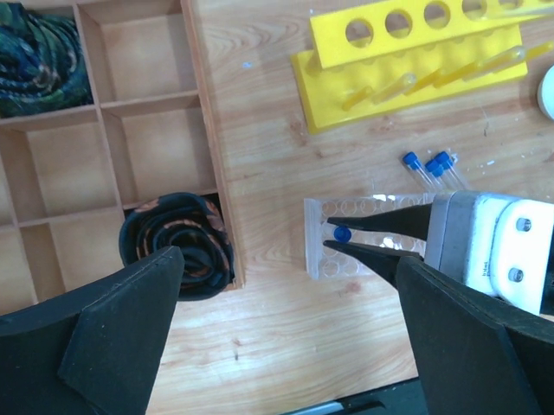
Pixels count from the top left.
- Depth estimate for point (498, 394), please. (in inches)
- 2.9 inches
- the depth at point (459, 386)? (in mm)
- 92 millimetres
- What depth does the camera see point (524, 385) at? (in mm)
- 66 millimetres
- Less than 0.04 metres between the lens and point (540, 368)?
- no
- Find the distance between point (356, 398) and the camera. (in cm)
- 39.4 centimetres
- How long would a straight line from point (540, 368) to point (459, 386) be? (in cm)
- 3.5 centimetres
